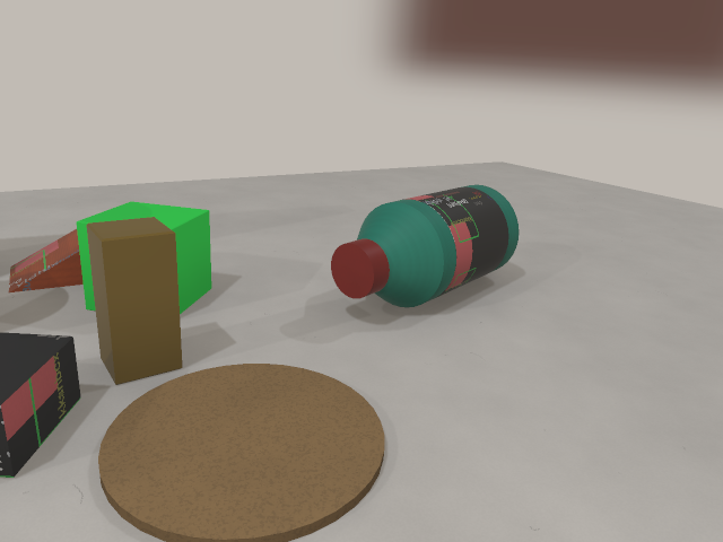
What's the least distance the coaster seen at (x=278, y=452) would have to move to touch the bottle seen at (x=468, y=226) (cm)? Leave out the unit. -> 5.8
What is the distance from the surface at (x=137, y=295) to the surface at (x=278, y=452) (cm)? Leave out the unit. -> 8.8
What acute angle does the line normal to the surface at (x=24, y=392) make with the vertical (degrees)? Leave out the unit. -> 89
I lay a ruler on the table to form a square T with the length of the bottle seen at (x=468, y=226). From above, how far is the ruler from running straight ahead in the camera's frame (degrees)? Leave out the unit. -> 50
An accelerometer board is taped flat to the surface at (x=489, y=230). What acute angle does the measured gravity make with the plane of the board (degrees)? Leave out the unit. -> 23
